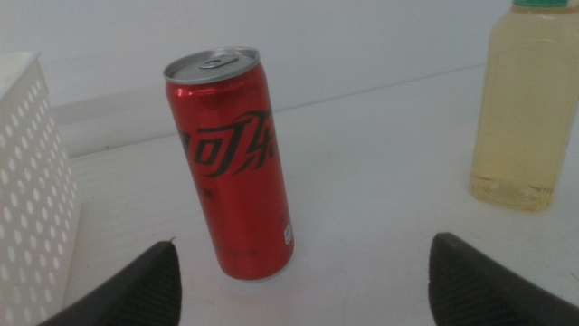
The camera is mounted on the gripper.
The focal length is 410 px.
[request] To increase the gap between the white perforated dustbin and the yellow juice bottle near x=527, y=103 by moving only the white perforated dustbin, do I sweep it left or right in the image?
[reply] Left
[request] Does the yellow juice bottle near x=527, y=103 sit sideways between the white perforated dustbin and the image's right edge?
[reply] Yes
